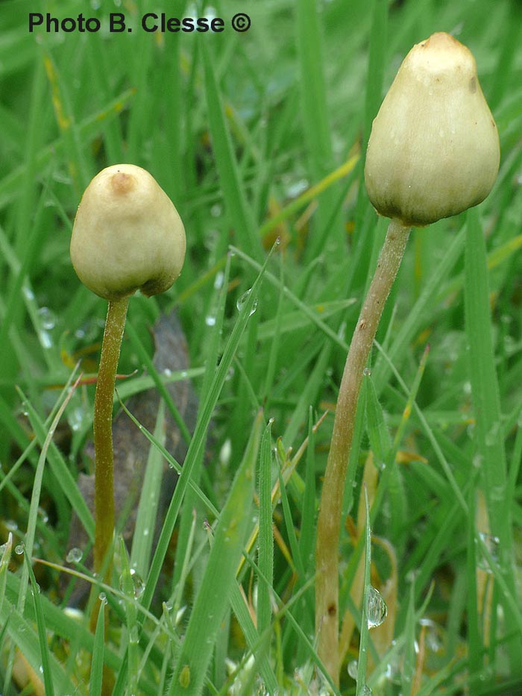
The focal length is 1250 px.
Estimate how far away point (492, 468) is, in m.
0.137
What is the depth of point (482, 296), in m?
0.137
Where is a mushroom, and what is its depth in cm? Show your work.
Position in the image: (409, 193)
Opposite edges: (329, 672), (450, 36)
Apparent span = sqrt((450 - 329)^2 + (672 - 36)^2) = 647 px
Actual span ≈ 5.7 cm
Depth = focal length * actual span / apparent span = 1250 * 5.7 / 647 = 11.0 cm
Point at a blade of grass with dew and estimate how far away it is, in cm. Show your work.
Position in the image: (198, 438)
Opposite edges: (142, 602), (267, 256)
Apparent span = sqrt((267 - 142)^2 + (602 - 256)^2) = 368 px
Actual span ≈ 3.4 cm
Depth = focal length * actual span / apparent span = 1250 * 3.4 / 368 = 11.5 cm
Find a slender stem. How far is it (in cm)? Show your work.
Position in the image: (345, 447)
Opposite edges: (330, 675), (394, 220)
Apparent span = sqrt((394 - 330)^2 + (675 - 220)^2) = 459 px
Actual span ≈ 4.5 cm
Depth = focal length * actual span / apparent span = 1250 * 4.5 / 459 = 12.3 cm
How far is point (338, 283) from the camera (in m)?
0.159
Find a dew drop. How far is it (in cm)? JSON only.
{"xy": [375, 608], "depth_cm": 12.6}
